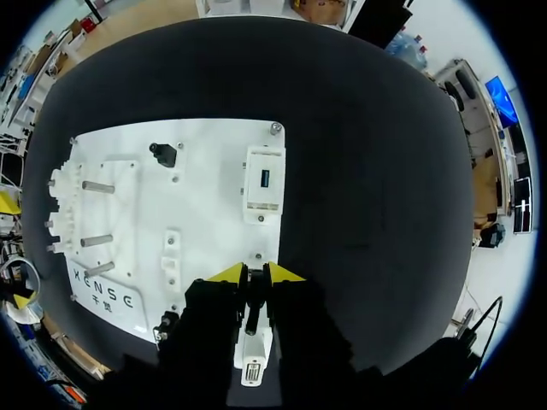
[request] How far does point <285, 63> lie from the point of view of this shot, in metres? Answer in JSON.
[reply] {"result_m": 0.164}
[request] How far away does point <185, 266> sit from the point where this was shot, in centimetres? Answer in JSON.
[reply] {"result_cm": 14.2}
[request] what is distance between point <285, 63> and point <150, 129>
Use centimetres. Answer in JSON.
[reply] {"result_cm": 16.4}
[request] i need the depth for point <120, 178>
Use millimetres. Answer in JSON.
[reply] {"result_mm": 139}
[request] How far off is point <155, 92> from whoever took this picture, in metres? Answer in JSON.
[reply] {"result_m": 0.153}
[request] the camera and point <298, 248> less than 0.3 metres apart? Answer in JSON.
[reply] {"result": true}
